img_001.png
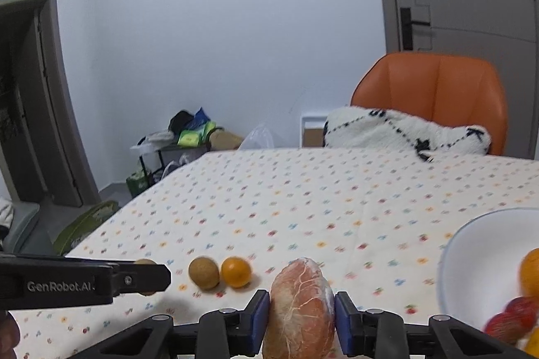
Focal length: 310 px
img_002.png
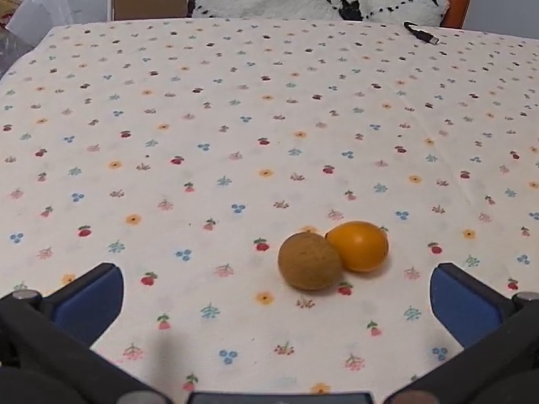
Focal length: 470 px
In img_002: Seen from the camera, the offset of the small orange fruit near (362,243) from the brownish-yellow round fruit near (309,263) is 0.025 metres right, 0.006 metres up and 0.012 metres forward.
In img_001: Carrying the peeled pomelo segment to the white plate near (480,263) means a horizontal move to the right in the frame.
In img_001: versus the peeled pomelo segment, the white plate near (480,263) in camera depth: farther
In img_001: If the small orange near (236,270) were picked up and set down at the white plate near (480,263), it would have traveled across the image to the right.
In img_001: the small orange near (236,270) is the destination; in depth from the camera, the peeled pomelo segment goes farther
